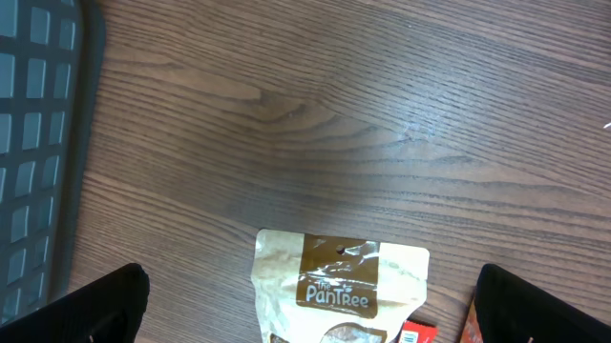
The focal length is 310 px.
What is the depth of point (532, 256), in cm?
27.1
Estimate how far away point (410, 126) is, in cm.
26.1
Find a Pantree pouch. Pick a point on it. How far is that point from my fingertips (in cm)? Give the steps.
Where the fingertips would meet: pixel (304, 281), depth ≈ 9.5 cm
Pantree pouch: pixel (340, 286), depth ≈ 27.1 cm
Forward = object depth - fingertip depth = 27.1 - 9.5 = 17.6 cm
Right of the fingertips ≈ 3.0 cm
Down from the fingertips ≈ 6.6 cm
Distance = √(forward² + right² + down²) = √(17.6² + 3.0² + 6.6²) = 19.0 cm
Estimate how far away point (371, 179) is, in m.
0.272
